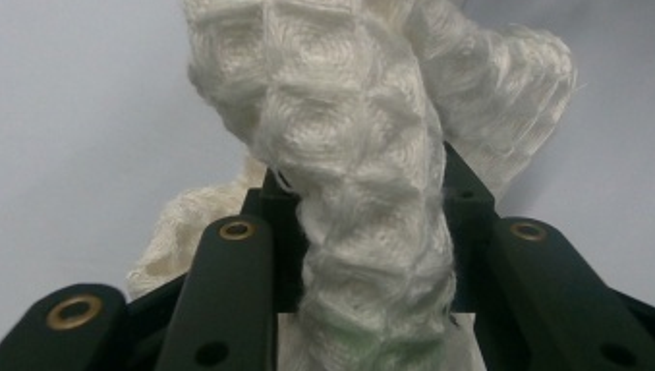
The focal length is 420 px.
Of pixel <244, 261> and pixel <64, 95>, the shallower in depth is pixel <244, 261>.
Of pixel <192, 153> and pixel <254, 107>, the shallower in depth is pixel <254, 107>.
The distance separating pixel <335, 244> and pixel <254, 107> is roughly 2.8cm.
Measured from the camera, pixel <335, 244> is 7.3cm away.
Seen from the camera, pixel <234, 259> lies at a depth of 7.0cm.
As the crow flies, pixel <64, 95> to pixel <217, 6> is 14.8cm.
